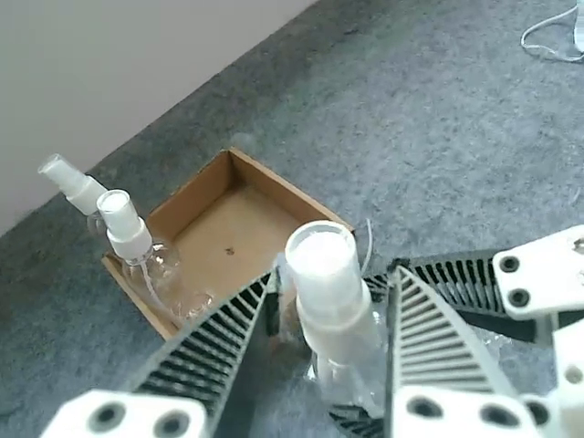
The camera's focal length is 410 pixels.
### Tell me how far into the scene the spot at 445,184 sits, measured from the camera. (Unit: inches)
14.4 in

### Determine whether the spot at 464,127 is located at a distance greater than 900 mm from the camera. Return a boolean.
false

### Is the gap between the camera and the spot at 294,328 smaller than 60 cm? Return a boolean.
true

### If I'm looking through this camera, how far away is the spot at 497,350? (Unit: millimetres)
282 mm

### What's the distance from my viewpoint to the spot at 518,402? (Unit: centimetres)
7.3 cm

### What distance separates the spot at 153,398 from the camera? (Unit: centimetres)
7.8 cm

